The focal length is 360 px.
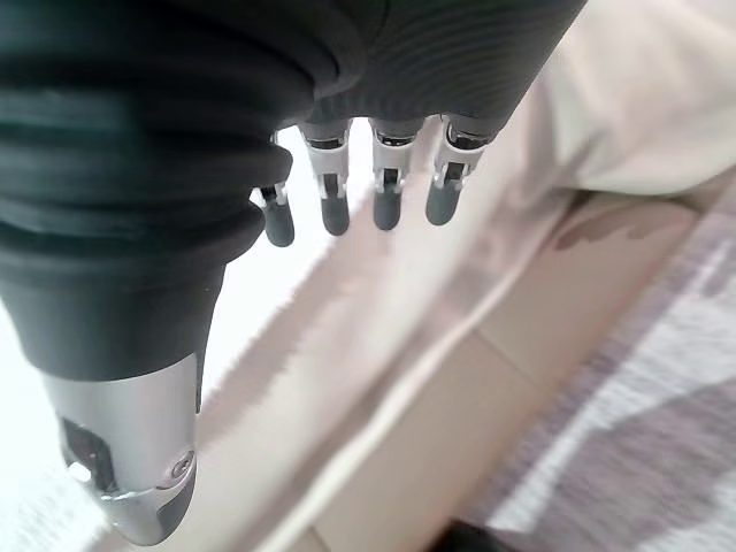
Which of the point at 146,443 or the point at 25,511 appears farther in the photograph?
the point at 25,511

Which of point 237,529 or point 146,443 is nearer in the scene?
point 146,443

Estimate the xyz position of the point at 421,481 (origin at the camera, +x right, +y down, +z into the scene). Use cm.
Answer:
(6.6, 17.6, 33.5)

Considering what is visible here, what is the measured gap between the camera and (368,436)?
0.34 meters

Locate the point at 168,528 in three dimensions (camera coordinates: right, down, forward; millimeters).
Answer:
(-38, 50, 76)

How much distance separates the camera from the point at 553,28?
0.08 metres

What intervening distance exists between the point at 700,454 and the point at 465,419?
0.41 m

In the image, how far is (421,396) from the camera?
0.34 meters

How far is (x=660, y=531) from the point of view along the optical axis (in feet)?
1.50

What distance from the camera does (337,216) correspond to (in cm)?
17.1

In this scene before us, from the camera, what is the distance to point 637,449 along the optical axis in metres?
0.51

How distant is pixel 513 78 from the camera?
9.3 cm

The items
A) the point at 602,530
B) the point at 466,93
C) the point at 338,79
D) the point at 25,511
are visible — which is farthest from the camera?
the point at 602,530

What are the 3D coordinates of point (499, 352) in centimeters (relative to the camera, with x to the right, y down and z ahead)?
(14.4, 5.9, 35.1)

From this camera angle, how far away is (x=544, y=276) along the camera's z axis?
365mm

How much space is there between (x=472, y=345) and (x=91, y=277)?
34.5cm

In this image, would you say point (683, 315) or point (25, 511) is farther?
point (683, 315)

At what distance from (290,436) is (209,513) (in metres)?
0.08

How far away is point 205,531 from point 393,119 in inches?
12.57

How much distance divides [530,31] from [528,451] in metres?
0.58

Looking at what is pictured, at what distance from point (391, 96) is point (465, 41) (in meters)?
0.02

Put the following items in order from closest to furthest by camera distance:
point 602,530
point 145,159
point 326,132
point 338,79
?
point 145,159, point 338,79, point 326,132, point 602,530

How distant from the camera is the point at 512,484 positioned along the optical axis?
1.673ft
